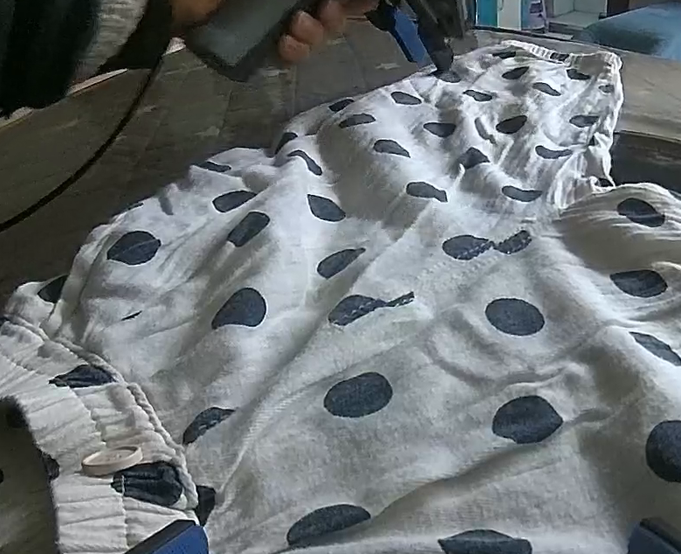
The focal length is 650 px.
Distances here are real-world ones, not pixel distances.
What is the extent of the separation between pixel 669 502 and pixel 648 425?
0.025 m

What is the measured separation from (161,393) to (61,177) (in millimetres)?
292

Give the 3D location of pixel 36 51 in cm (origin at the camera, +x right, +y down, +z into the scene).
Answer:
(-13.3, -10.1, 24.9)

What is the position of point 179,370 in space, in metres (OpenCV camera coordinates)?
(-0.051, 0.028, 0.198)

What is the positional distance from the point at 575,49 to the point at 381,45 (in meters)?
0.187

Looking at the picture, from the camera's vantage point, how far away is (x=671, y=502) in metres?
0.144

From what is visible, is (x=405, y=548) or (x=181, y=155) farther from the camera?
(x=181, y=155)

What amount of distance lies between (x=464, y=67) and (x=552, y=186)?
221mm

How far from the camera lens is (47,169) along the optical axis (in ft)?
1.470

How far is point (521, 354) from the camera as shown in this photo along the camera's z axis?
20.2 cm

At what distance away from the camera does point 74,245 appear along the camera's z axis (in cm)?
32.6

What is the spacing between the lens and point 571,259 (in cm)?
24.8

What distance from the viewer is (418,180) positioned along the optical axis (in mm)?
306

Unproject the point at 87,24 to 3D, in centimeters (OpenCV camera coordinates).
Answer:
(-11.3, -11.4, 25.8)

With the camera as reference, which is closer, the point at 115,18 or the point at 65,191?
the point at 115,18

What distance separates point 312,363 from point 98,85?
1.918 feet

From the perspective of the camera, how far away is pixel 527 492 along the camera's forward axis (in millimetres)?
153

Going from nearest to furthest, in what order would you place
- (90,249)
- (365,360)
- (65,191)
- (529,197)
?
(365,360)
(90,249)
(529,197)
(65,191)

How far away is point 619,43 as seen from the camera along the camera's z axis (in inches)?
46.59

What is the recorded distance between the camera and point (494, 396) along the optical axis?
0.188m

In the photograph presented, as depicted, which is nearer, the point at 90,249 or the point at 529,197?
the point at 90,249

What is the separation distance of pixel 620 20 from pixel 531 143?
3.761ft

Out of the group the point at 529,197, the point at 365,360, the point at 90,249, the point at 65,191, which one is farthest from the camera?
the point at 65,191
